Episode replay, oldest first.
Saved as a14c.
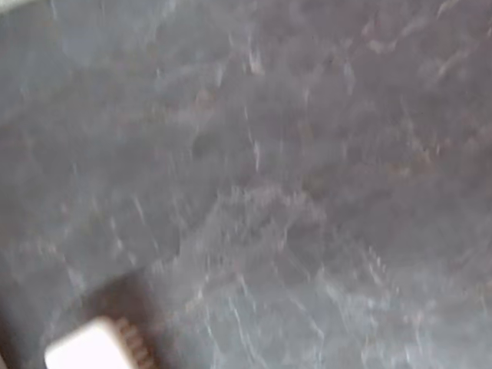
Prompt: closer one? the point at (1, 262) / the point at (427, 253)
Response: the point at (427, 253)

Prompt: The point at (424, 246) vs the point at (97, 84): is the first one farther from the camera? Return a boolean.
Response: false

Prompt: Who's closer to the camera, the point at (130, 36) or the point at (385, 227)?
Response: the point at (385, 227)

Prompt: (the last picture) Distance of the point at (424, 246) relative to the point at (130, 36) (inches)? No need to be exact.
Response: 7 inches

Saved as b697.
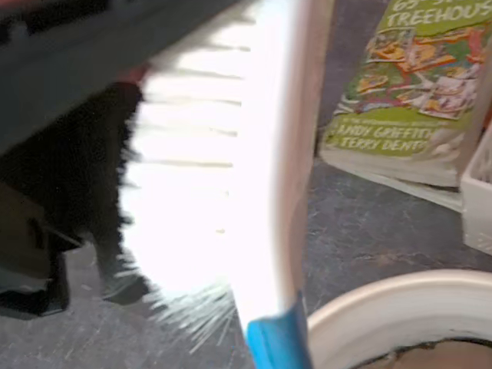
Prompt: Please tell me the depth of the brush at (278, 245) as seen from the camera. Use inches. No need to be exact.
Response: 3 inches

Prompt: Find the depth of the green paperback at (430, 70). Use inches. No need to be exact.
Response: 18 inches

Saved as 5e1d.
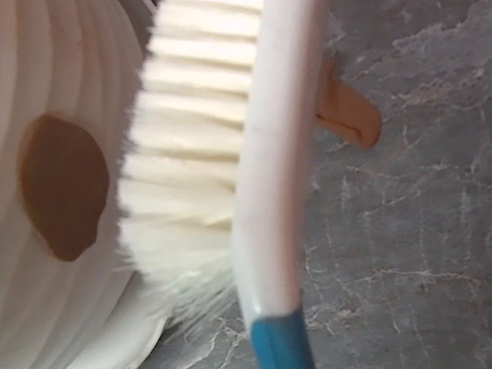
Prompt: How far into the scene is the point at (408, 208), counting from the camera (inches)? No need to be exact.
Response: 8 inches

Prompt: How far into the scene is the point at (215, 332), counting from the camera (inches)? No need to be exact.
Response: 8 inches

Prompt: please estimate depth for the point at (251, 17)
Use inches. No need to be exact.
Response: 4 inches

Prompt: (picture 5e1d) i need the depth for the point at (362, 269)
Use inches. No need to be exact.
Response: 8 inches

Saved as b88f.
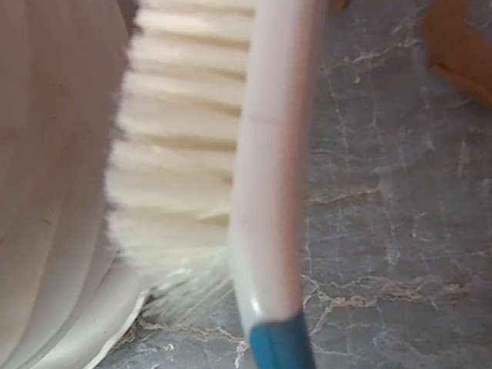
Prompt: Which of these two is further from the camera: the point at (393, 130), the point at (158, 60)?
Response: the point at (393, 130)

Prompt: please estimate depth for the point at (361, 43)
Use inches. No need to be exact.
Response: 8 inches

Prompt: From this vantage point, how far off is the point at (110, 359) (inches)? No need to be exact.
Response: 9 inches

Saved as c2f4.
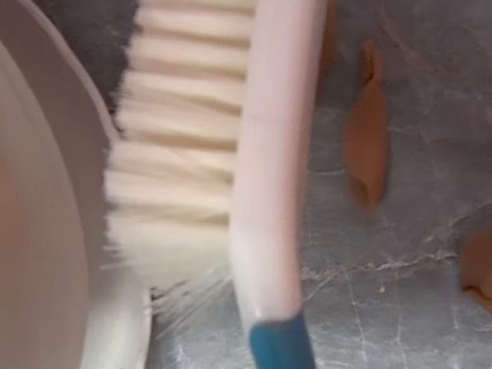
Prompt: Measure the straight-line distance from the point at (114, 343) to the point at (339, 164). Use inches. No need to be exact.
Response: 4 inches

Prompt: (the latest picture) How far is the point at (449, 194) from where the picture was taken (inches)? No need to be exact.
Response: 7 inches

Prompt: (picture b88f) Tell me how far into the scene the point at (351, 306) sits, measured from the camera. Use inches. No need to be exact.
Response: 8 inches

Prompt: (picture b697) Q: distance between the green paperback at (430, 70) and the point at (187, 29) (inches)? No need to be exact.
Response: 16 inches

